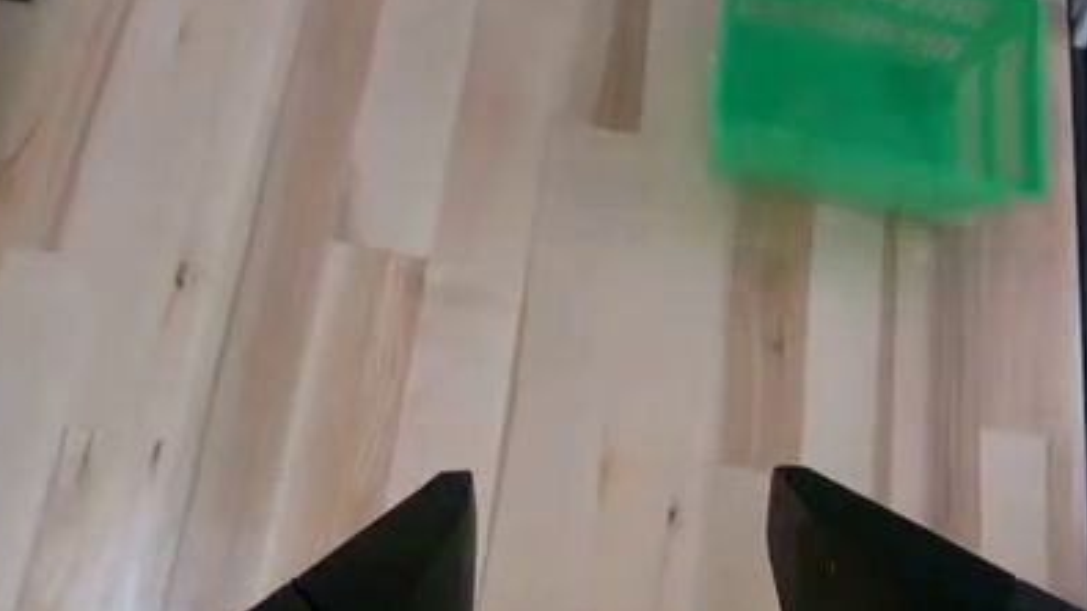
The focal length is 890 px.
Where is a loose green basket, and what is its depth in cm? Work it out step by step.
Position in the image: (879, 64)
Opposite edges: (717, 44), (1044, 109)
Size in pixels = √((1044 - 717)² + (109 - 44)²) = 333 px
Real size ≈ 16.7 cm
Distance from the camera = focal length · real size / size in pixels = 890 · 16.7 / 333 = 44.6 cm
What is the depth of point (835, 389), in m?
0.417
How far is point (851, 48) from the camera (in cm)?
47.3
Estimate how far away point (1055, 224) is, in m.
0.459
